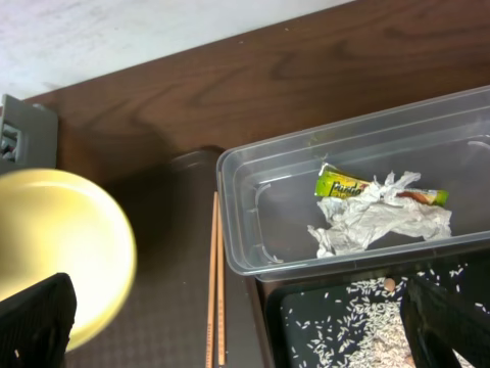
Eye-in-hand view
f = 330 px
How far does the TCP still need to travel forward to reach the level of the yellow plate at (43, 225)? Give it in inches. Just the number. 9.0
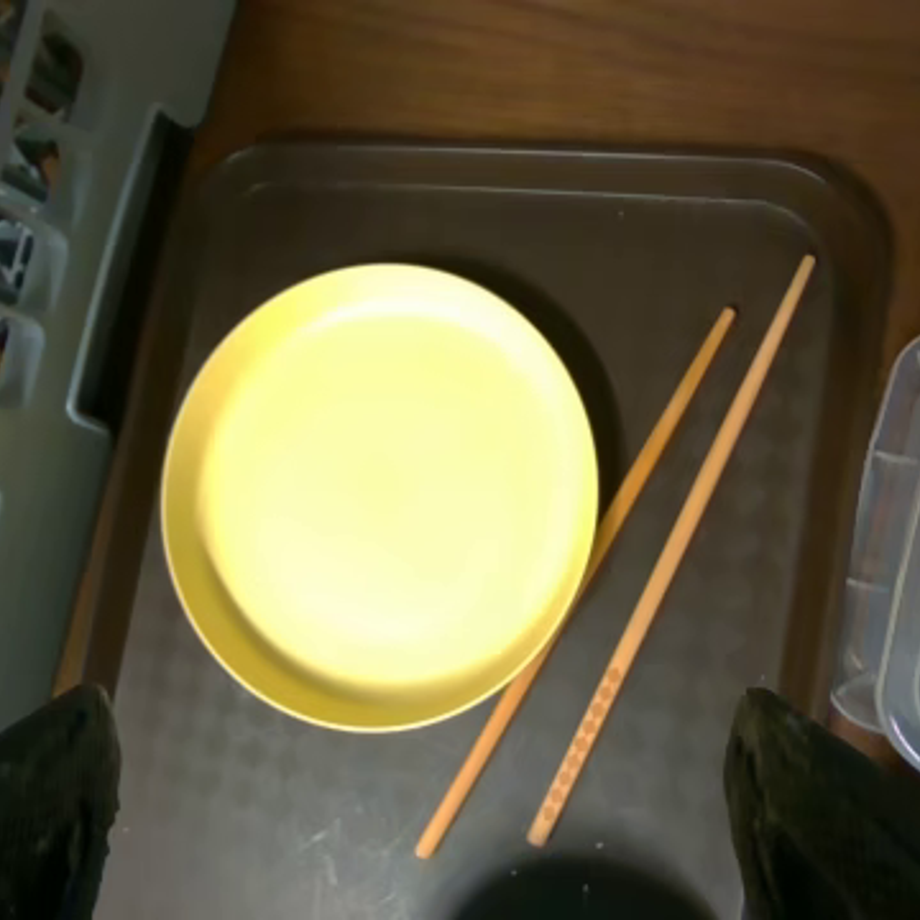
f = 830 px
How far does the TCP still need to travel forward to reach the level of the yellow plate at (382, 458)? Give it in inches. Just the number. 9.6
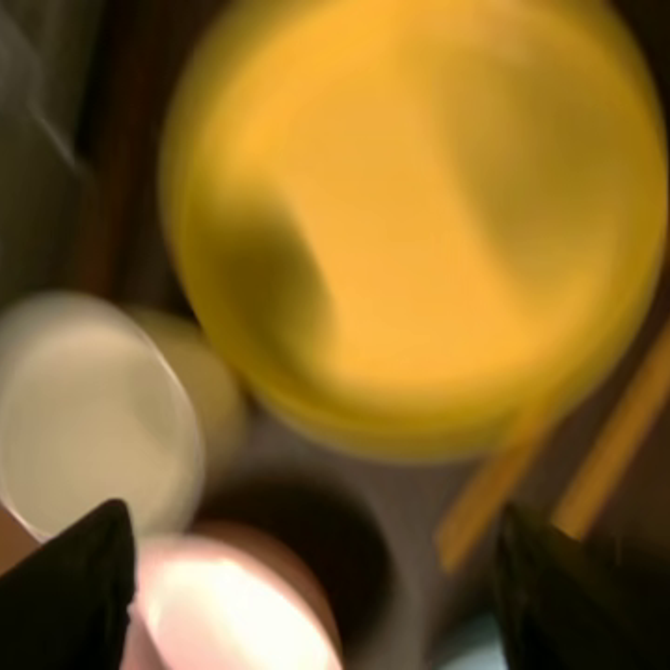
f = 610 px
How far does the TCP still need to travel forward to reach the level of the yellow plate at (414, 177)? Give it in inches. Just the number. 7.0
